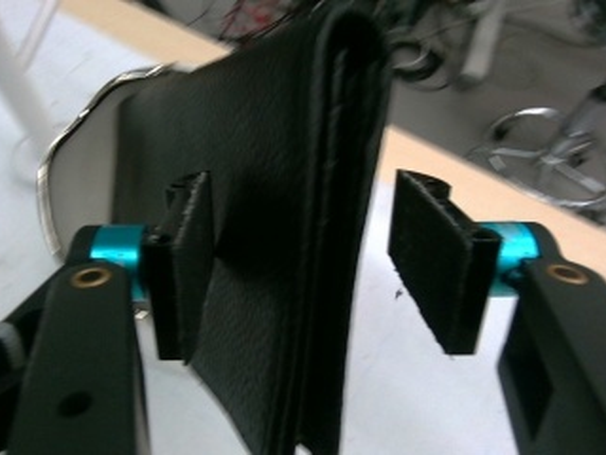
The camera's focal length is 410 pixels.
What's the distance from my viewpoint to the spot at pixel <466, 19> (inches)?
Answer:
Roughly 60 inches.
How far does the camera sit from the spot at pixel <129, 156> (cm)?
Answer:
About 20 centimeters.
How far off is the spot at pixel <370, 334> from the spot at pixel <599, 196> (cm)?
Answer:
I get 105 centimeters.
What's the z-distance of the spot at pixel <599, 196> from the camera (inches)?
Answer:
The depth is 41 inches.
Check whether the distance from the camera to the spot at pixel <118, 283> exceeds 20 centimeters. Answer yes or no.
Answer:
no
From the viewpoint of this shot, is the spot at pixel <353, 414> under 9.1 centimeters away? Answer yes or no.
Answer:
no
